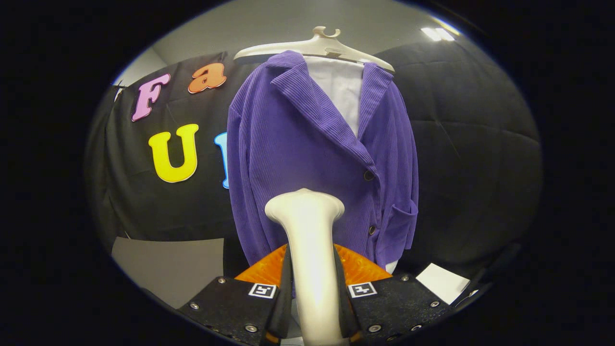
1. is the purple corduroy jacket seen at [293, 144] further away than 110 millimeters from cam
Yes.
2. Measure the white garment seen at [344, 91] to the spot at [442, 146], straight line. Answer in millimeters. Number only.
531
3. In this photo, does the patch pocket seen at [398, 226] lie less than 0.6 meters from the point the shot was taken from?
Yes.
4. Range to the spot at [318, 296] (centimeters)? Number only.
7.7
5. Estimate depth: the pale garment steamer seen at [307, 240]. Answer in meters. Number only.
0.121
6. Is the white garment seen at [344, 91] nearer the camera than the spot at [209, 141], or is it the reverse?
white garment seen at [344, 91]
